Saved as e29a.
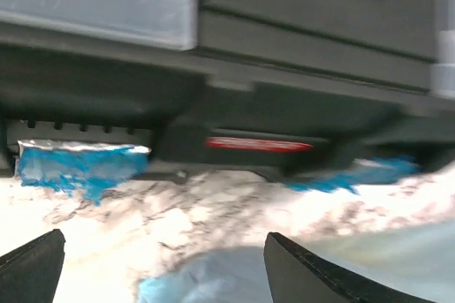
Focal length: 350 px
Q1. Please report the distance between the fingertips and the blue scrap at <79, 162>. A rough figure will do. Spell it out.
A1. seven centimetres

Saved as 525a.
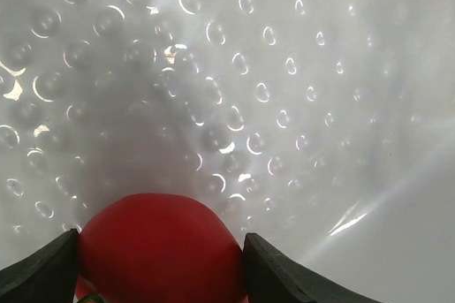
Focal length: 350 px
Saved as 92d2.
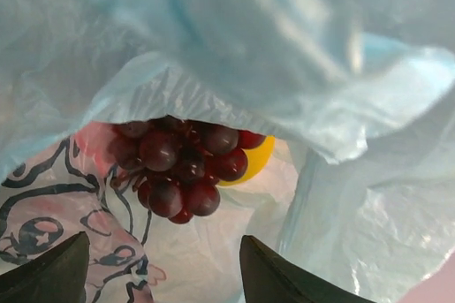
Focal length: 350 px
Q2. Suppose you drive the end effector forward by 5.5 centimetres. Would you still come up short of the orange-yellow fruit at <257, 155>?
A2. yes

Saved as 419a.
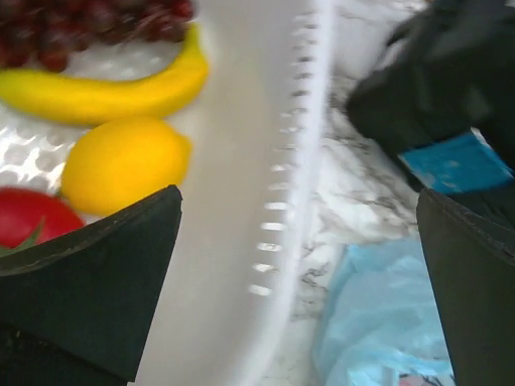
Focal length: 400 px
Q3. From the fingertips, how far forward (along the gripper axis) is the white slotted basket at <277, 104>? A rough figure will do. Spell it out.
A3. eleven centimetres

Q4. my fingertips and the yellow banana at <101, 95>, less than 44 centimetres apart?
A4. yes

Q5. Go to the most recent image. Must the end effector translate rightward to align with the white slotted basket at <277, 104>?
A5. no

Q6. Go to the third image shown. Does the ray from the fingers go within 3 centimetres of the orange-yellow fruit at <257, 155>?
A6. no

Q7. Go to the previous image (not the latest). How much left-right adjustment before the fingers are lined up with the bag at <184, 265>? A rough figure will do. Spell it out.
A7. right by one centimetre

